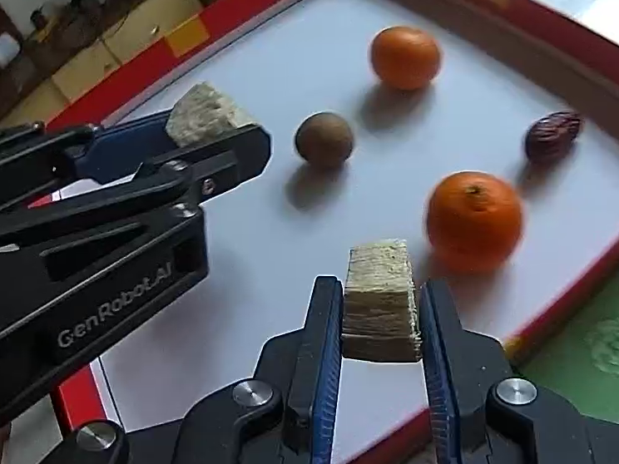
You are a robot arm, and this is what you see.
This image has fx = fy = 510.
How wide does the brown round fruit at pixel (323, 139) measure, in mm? about 24 millimetres
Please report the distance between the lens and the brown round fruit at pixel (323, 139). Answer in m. about 0.211 metres
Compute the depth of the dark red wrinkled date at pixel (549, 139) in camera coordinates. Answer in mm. about 191 millimetres
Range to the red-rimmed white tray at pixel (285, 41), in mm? about 304 millimetres
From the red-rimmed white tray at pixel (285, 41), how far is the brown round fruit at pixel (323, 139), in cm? about 11.8 centimetres
